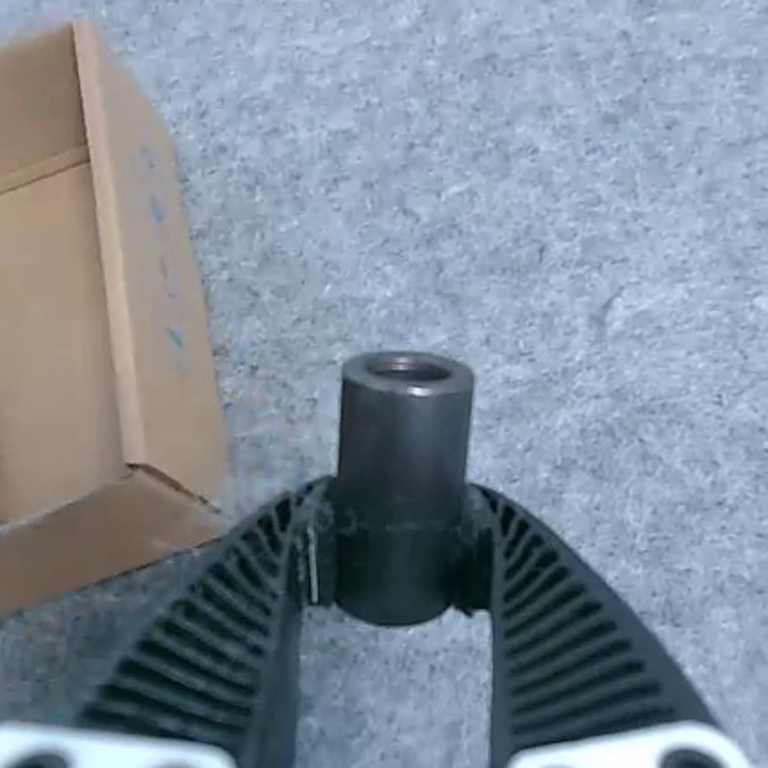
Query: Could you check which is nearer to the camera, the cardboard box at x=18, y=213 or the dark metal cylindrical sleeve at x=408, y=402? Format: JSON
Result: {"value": "dark metal cylindrical sleeve"}
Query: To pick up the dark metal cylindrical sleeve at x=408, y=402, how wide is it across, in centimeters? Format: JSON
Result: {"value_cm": 2.0}
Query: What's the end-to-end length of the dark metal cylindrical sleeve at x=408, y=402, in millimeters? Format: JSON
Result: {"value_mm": 41}
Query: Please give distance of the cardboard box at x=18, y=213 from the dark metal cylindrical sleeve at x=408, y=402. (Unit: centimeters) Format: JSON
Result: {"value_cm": 22.2}
